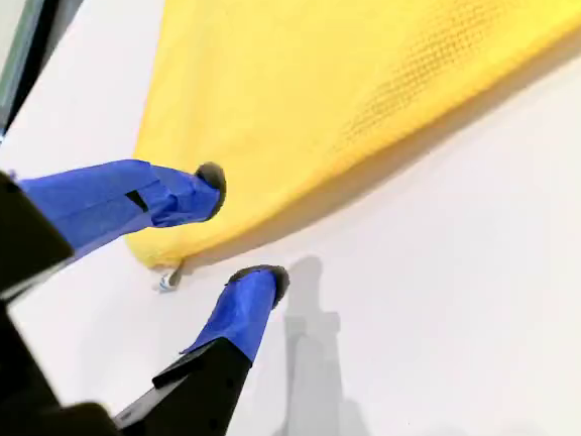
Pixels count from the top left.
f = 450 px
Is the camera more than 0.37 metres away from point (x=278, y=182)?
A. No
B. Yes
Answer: A
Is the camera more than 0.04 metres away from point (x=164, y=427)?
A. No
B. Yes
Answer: B
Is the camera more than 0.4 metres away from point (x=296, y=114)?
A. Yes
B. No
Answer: B
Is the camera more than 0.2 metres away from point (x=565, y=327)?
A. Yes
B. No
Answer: B
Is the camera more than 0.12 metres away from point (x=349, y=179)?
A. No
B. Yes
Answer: B
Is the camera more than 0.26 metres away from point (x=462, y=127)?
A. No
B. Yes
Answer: A
